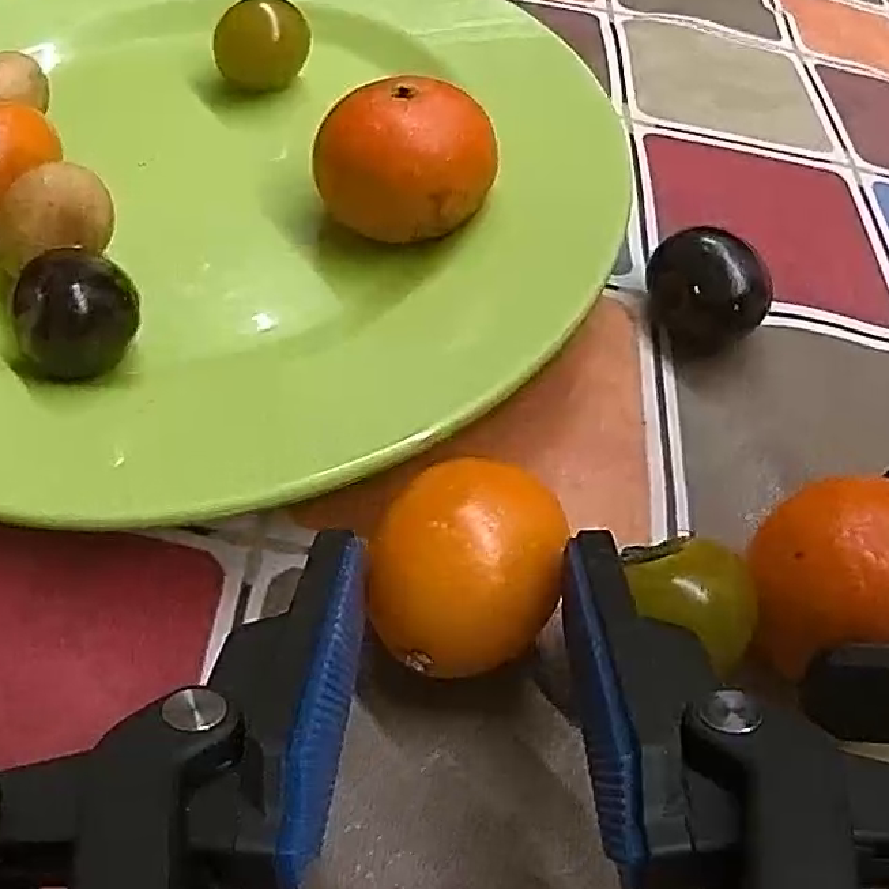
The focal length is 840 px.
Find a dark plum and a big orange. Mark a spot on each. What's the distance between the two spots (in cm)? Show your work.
Dark plum: at (705, 287), depth ≈ 17.5 cm
Big orange: at (406, 159), depth ≈ 16.9 cm
Difference in the image plane ≈ 6.9 cm
Depth difference = 17.5 − 16.9 = 0.6 cm
Distance = √(difference in the image plane² + depth difference²) = √(6.9² + 0.6²) = 6.9 cm
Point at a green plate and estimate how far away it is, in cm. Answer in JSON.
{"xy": [230, 399], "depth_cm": 14.8}
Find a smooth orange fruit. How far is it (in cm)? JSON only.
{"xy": [466, 565], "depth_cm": 11.6}
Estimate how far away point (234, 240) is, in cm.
18.7
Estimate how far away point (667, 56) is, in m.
0.275
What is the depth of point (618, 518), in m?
0.156
